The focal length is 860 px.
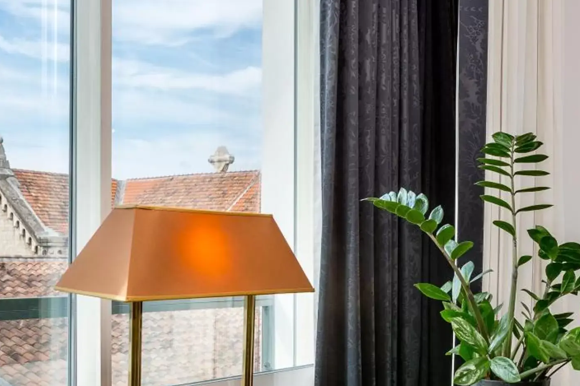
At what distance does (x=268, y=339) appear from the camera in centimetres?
231

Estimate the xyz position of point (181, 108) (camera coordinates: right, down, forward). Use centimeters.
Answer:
(-26, -20, 210)

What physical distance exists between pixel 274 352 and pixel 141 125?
733 millimetres

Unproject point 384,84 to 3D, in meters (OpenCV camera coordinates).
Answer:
(0.26, -0.29, 2.34)

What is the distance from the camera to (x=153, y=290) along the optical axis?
1.13 meters

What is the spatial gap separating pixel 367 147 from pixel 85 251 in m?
1.22

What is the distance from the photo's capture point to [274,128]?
2367 millimetres

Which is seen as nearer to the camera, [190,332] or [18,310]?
[18,310]

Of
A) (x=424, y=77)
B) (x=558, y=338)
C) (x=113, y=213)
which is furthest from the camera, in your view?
(x=424, y=77)

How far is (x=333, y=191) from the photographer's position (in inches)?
87.6

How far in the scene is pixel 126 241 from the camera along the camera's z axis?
116cm

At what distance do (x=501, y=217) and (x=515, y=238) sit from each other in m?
0.76

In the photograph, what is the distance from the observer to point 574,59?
2700 mm

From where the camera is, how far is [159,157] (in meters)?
2.03

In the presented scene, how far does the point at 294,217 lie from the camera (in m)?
2.38

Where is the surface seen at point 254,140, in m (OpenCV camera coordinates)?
(-0.09, -0.14, 2.30)

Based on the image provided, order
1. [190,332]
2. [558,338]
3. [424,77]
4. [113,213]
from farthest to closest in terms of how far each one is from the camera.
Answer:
[424,77]
[190,332]
[558,338]
[113,213]

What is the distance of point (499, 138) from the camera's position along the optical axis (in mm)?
1684

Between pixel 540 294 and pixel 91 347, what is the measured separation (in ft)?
4.66

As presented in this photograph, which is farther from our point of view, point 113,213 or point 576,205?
point 576,205

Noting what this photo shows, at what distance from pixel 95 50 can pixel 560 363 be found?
44.1 inches

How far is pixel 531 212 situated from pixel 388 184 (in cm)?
52

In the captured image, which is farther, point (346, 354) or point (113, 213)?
point (346, 354)
